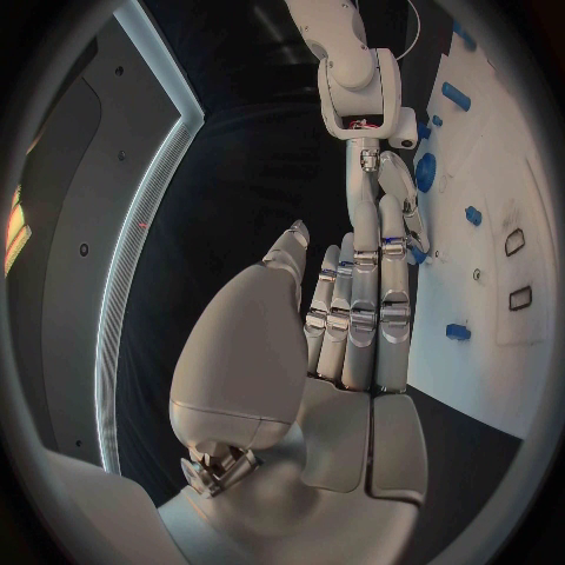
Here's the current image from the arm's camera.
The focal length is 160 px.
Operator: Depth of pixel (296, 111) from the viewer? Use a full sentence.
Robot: Measured from the camera, pixel (296, 111) is 70.5 centimetres away.
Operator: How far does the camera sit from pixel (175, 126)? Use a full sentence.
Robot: As far as I can tell, pixel (175, 126) is 85.8 centimetres from the camera.
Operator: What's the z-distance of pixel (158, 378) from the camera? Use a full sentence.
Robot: The depth of pixel (158, 378) is 65.2 centimetres.
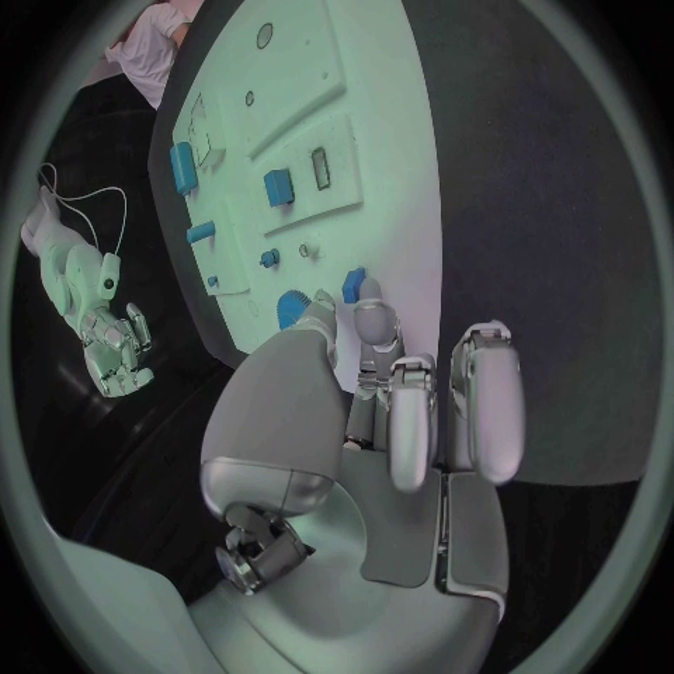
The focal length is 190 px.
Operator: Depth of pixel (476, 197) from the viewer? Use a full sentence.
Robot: Measured from the camera, pixel (476, 197) is 8.7 centimetres away.
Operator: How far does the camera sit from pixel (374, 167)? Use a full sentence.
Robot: As far as I can tell, pixel (374, 167) is 10.8 centimetres from the camera.
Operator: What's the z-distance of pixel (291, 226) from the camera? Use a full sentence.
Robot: The depth of pixel (291, 226) is 16.5 centimetres.
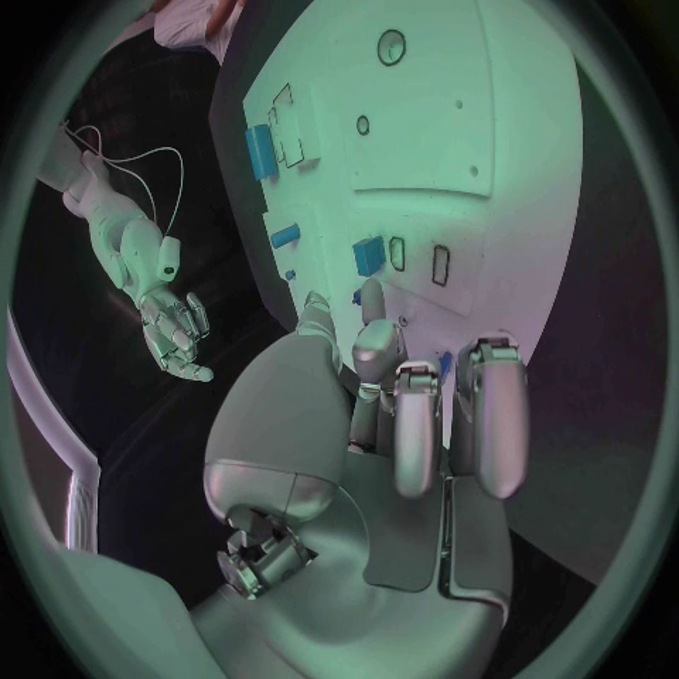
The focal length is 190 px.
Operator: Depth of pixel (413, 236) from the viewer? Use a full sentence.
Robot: Measured from the camera, pixel (413, 236) is 12.7 centimetres away.
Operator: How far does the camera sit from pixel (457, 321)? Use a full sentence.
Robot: As far as I can tell, pixel (457, 321) is 13.7 centimetres from the camera.
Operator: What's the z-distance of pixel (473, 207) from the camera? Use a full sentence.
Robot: The depth of pixel (473, 207) is 9.1 centimetres.
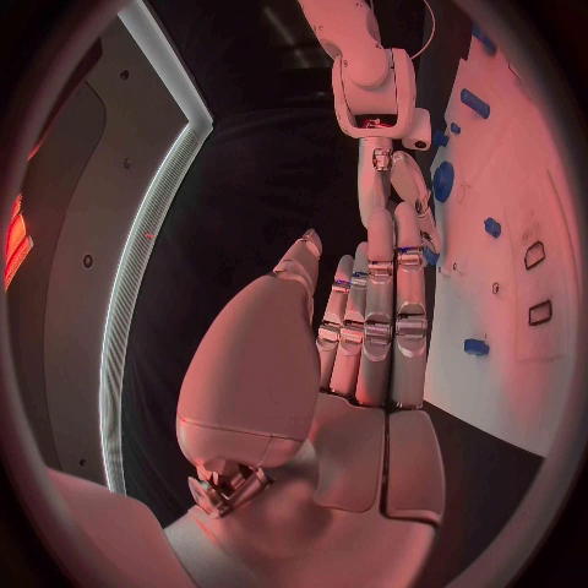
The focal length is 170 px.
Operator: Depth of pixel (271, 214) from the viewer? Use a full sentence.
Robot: Measured from the camera, pixel (271, 214) is 66.3 centimetres away.
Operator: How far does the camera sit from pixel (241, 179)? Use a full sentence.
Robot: As far as I can tell, pixel (241, 179) is 74.1 centimetres from the camera.
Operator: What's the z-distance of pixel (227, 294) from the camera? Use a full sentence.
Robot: The depth of pixel (227, 294) is 65.8 centimetres.
